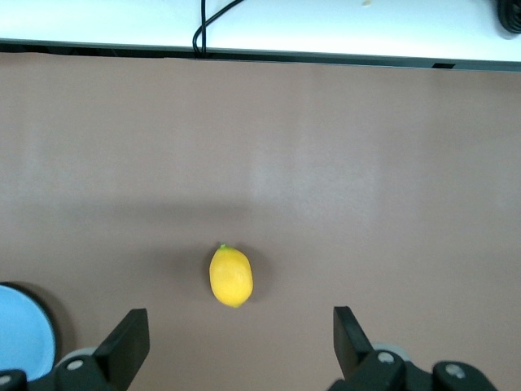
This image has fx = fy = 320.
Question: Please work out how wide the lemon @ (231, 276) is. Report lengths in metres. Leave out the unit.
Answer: 0.061

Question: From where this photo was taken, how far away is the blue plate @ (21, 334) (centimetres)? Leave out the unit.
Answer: 47.9

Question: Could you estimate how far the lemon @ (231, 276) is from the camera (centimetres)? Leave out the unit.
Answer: 43.6

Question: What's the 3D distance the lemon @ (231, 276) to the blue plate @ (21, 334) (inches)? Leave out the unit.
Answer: 13.6

